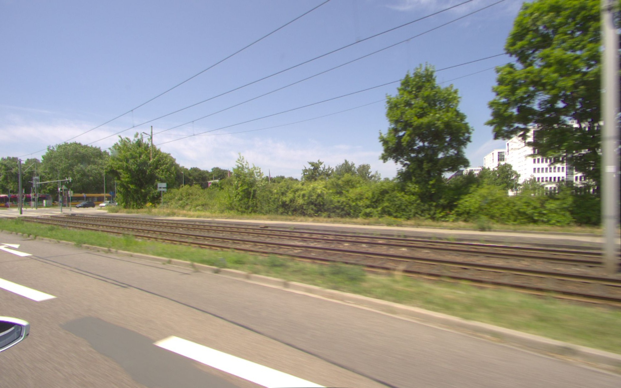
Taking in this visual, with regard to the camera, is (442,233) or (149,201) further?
(149,201)

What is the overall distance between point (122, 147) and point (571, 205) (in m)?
49.2

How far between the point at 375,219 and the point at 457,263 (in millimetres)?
13020

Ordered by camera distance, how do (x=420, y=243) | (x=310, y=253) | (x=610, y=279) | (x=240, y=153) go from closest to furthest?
1. (x=610, y=279)
2. (x=310, y=253)
3. (x=420, y=243)
4. (x=240, y=153)

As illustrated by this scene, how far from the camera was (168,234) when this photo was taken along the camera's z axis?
16191mm

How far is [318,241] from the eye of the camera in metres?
12.8

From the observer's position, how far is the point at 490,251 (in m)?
10.1

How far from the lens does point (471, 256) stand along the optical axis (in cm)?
928

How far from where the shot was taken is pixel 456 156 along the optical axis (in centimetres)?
1909

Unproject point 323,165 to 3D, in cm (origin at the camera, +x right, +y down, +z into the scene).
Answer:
(204, -523, 4961)

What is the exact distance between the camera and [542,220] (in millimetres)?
15943

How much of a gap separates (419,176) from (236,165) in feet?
56.7

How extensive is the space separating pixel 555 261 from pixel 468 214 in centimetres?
1129

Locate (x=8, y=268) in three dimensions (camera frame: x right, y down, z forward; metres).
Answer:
(-7.13, 1.56, 7.49)

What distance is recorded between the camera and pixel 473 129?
63.6 ft

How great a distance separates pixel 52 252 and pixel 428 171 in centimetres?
1862

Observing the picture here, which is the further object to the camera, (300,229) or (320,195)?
(320,195)

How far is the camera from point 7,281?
6.23 meters

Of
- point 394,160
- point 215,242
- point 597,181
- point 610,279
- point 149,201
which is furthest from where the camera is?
point 149,201

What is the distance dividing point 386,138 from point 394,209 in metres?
4.42

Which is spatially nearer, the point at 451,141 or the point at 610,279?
the point at 610,279

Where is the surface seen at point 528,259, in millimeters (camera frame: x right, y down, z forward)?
(5781, 1512, 8412)

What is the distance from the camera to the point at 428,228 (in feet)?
59.4
